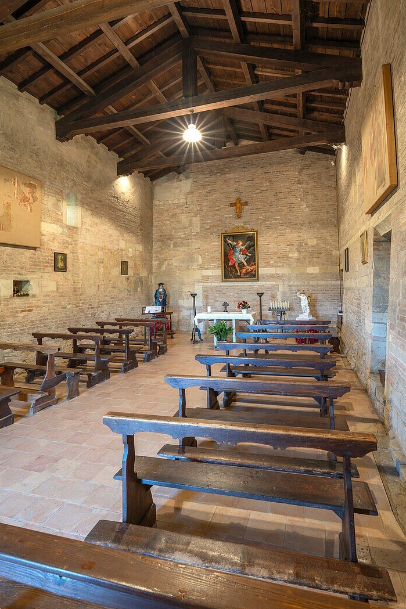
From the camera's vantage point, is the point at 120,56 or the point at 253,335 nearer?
the point at 253,335

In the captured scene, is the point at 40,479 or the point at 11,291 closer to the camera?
the point at 40,479

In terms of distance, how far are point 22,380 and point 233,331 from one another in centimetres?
476

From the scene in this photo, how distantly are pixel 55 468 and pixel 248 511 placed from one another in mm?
1669

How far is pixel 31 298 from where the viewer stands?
6524 mm

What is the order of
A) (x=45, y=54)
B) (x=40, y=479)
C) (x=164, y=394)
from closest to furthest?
(x=40, y=479), (x=164, y=394), (x=45, y=54)

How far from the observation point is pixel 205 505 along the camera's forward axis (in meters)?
2.25

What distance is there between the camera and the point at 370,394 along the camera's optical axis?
4.30 metres

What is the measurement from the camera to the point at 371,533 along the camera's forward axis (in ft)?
6.46

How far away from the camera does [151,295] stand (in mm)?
11899

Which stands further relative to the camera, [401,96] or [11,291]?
[11,291]

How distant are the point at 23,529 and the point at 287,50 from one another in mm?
7522

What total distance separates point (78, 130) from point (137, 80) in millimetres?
1718

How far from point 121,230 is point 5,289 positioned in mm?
4673

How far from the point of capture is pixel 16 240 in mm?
6108

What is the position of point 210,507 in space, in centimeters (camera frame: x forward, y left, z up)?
(223, -5, -144)

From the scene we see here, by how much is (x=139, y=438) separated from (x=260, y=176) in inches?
386

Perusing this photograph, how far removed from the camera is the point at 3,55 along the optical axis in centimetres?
567

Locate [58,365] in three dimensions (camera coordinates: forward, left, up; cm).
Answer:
(651, 301, -127)

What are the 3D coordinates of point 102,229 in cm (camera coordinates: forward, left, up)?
(895, 289, 216)

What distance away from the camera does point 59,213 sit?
7.32m

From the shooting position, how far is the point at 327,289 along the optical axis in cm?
1005

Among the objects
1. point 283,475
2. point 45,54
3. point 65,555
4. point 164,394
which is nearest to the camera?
point 65,555
